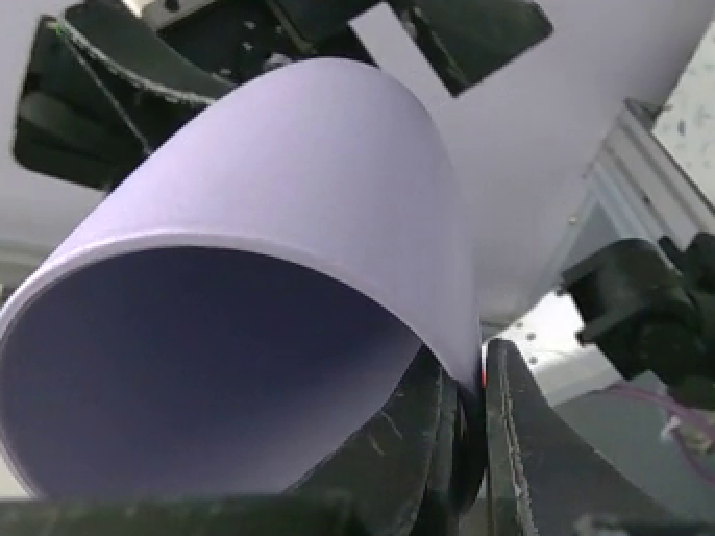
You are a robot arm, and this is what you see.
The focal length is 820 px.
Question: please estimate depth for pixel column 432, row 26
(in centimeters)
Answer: 32.2 centimeters

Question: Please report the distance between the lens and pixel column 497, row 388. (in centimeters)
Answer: 11.0 centimeters

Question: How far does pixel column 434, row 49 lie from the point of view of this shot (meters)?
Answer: 0.328 meters

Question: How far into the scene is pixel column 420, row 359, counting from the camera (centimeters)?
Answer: 12.5 centimeters

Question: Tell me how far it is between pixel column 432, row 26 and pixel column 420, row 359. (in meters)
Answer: 0.226 meters

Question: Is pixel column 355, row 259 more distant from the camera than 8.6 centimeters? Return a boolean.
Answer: true

